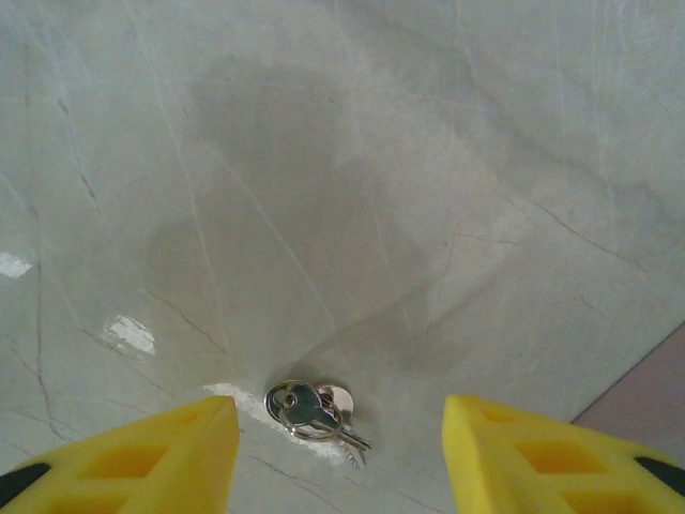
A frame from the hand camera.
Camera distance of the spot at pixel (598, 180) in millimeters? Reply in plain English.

Roughly 103 mm from the viewpoint.

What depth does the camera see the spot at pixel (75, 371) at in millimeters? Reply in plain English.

Estimated at 96 mm.

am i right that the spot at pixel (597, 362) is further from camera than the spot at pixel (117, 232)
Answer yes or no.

Yes

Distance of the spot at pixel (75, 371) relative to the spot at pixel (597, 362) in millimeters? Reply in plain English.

~137 mm

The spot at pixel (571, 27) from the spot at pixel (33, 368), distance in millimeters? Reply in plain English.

My estimate is 142 mm.

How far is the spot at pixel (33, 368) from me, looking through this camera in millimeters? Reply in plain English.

Around 95 mm.

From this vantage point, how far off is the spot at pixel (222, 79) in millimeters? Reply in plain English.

About 83 mm from the camera.

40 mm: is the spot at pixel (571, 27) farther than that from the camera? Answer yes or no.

Yes

